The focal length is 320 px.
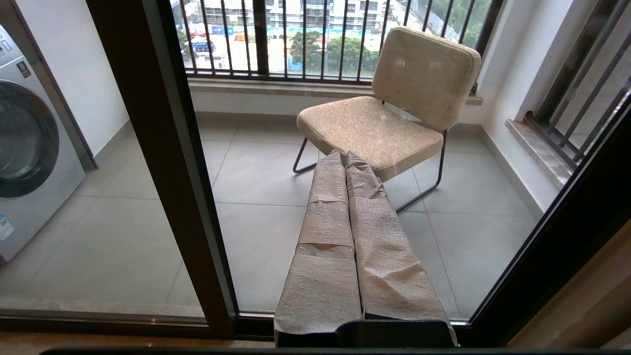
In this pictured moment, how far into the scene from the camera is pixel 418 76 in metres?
1.618

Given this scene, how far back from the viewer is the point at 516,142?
1847 millimetres

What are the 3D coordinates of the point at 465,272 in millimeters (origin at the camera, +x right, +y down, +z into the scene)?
(651, 391, 1458)

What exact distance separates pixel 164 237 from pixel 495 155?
77.72 inches

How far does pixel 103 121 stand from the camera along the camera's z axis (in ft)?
6.245

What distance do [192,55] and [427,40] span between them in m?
1.521

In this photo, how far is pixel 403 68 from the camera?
1.676 m

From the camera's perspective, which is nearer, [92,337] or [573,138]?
[92,337]

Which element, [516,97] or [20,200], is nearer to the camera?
[20,200]

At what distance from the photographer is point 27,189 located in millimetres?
1389

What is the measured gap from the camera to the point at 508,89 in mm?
1965

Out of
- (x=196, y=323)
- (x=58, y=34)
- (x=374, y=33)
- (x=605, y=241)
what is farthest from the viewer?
(x=374, y=33)

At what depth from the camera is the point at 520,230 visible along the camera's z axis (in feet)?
5.357

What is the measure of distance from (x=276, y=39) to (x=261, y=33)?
10.3 cm

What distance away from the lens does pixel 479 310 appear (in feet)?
3.568

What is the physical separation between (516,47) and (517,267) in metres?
1.585

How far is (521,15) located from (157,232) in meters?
2.264

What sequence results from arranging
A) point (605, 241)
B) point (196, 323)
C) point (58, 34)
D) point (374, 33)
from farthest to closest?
point (374, 33) > point (58, 34) > point (196, 323) > point (605, 241)

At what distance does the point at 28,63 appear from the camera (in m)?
1.379

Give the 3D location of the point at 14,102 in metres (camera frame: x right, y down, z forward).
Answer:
(-1.273, -0.350, 1.312)

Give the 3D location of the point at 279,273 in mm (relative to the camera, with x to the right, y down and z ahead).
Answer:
(-178, 388, 1425)

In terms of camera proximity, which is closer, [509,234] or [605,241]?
[605,241]

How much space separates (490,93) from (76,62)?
245.4 centimetres
